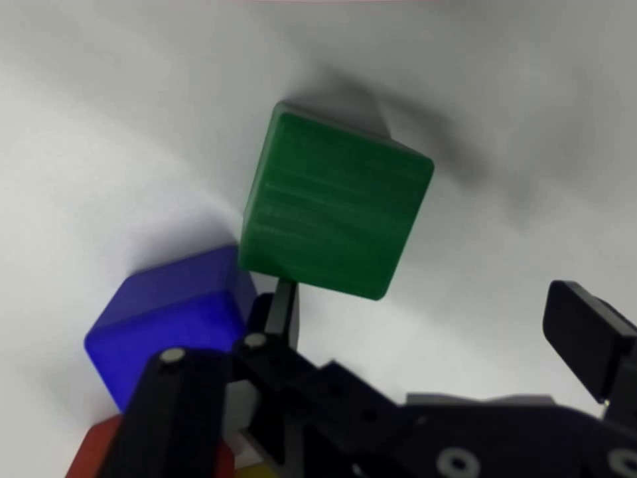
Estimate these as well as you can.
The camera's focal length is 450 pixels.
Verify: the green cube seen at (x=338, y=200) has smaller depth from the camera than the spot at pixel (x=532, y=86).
Yes.
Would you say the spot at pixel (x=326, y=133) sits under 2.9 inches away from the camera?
No.
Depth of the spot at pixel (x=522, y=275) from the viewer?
21.4 centimetres.
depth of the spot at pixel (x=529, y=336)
22.6 centimetres.
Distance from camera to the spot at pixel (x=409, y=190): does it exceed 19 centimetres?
No.
